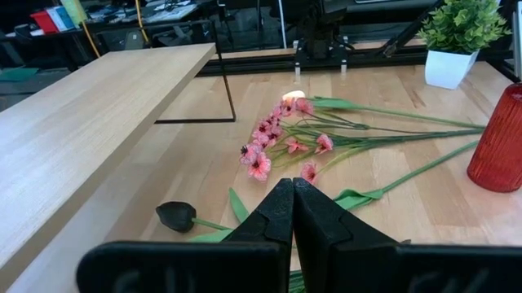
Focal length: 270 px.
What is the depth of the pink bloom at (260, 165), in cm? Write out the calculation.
Physical size ≈ 3.3 cm
Edges: (255, 177), (265, 154)
Apparent size = √((265 − 255)² + (177 − 154)²) = 25 px
Distance = focal length × physical size ÷ apparent size = 270 × 3.3 ÷ 25 = 35.6 cm
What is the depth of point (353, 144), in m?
0.397
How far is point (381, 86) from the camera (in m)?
0.529
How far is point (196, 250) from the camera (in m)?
0.036
